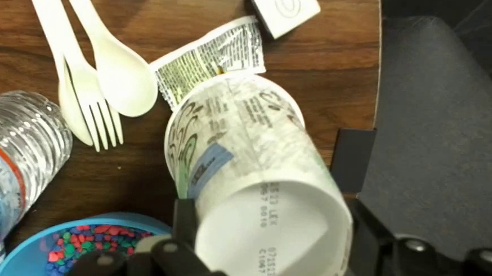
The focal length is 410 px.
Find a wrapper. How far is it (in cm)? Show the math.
Pixel: (213, 54)
Edges: (158, 84), (262, 40)
Span in the image = sqrt((262 - 158)^2 + (84 - 40)^2) = 113 px
Actual span ≈ 7.8 cm
Distance from the camera = focal length * actual span / span in the image = 410 * 7.8 / 113 = 28.3 cm
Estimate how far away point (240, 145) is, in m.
0.159
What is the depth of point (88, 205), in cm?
33.4
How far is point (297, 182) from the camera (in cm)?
13.9
